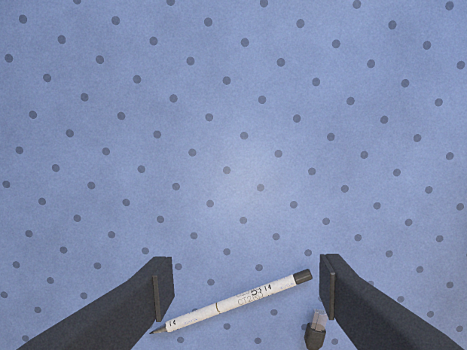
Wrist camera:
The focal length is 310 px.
**Question:** Sideways and up-down adjustment to point the claw at the plug?
**Answer:** 5.4 centimeters right, 8.6 centimeters down.

**Question:** Gripper needs to go left or right to reach the pen?
**Answer:** Left.

**Question:** How far does the plug lie from the point of view of this shot?
**Answer:** About 26.0 centimeters.

**Question:** gripper to point (x=336, y=190) move?? left right up down fwd back
**Answer:** 6.9 centimeters right, 2.9 centimeters up, 10.0 centimeters forward.

